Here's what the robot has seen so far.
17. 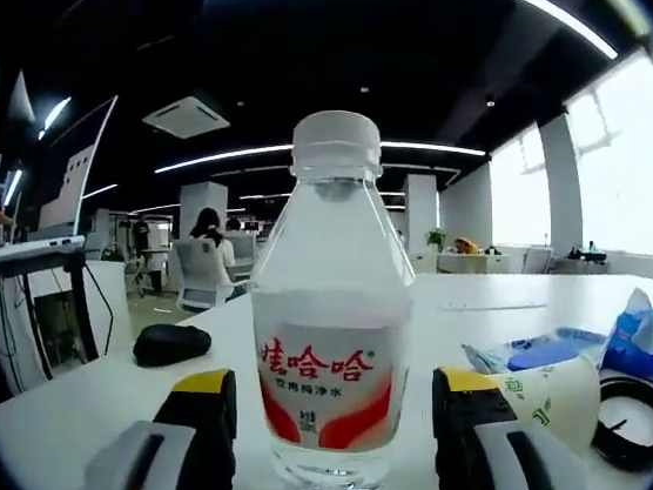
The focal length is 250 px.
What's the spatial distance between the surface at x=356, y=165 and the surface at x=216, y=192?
approximately 222.3 inches
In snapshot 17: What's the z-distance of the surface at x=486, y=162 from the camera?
approximately 174.2 inches
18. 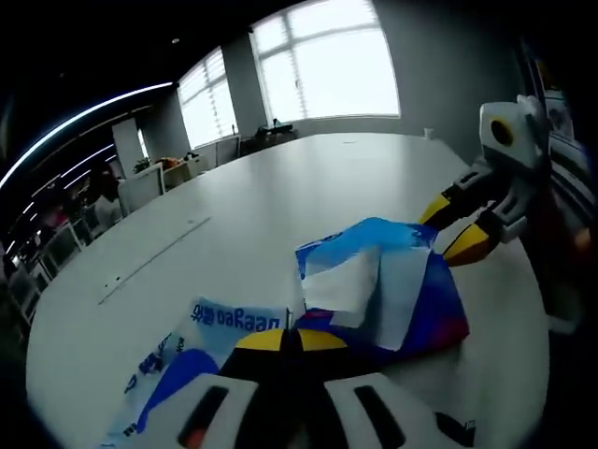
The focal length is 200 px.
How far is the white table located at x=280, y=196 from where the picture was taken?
approximately 16.3 inches
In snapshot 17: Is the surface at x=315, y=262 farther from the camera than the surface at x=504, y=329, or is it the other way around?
the surface at x=504, y=329
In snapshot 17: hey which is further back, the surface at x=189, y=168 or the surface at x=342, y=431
the surface at x=189, y=168
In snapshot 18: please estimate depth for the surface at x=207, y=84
approximately 106.5 inches
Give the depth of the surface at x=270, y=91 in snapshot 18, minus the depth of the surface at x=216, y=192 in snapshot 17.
-111.0 inches
